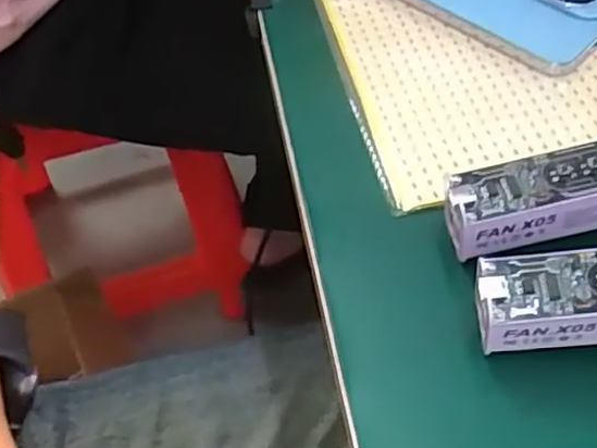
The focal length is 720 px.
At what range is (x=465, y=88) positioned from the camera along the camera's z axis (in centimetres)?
34.0

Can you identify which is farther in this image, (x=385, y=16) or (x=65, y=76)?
(x=65, y=76)

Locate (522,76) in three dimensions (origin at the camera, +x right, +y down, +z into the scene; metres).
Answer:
(0.108, -0.071, 0.341)

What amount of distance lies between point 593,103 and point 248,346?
28.9 centimetres

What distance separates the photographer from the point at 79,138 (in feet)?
2.573

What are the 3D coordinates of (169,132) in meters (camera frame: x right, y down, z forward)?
(-0.130, -0.093, 0.736)

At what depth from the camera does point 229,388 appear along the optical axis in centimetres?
48.3

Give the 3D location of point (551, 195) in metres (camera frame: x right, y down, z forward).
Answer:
(0.093, -0.011, 0.261)

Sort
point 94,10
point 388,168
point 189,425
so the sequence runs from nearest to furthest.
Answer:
point 388,168
point 189,425
point 94,10

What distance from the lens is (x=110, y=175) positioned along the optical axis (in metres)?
1.359

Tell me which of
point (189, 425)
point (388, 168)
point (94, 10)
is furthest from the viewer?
point (94, 10)

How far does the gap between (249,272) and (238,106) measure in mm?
363

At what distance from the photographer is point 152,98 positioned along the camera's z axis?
704 millimetres

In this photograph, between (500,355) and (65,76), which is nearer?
(500,355)

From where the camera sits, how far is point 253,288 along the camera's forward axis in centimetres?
100.8

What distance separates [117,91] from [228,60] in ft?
0.410

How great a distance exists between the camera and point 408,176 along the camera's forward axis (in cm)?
30.8

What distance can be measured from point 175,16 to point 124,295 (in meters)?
0.458

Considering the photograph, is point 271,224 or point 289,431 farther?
point 271,224

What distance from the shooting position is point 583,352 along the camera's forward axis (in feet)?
0.828

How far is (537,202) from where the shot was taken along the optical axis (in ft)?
0.853

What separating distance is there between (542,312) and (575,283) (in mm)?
16

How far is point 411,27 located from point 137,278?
67.2 cm
